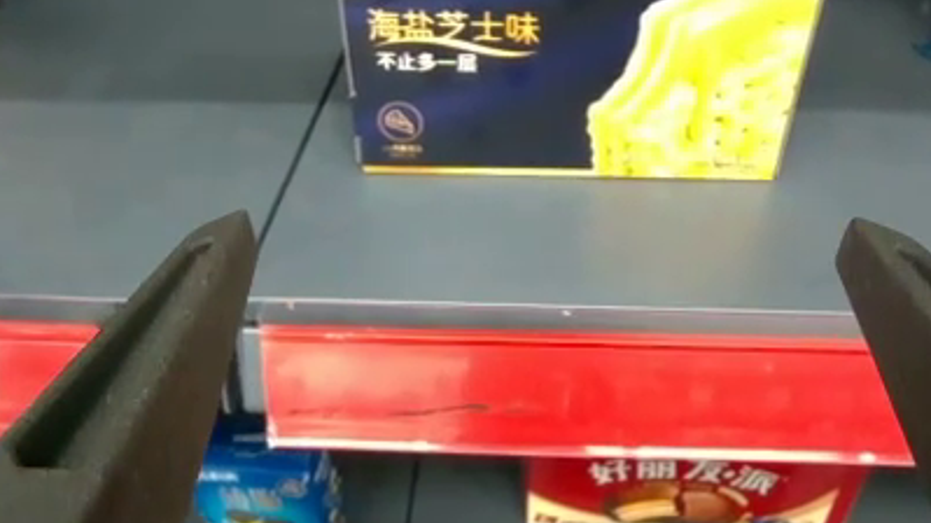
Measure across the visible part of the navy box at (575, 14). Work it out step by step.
Actual span: about 17.0 cm
Edge pixels: (339, 10), (819, 20)
Apparent span = sqrt((819 - 339)^2 + (20 - 10)^2) = 480 px
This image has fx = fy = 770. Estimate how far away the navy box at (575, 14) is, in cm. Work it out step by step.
Distance = focal length * actual span / apparent span = 770 * 17.0 / 480 = 27.3 cm
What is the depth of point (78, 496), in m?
0.070
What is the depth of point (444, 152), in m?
0.310
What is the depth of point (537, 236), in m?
0.284
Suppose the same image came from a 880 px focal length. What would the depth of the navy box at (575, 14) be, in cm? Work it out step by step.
Distance = focal length * actual span / apparent span = 880 * 17.0 / 480 = 31.2 cm
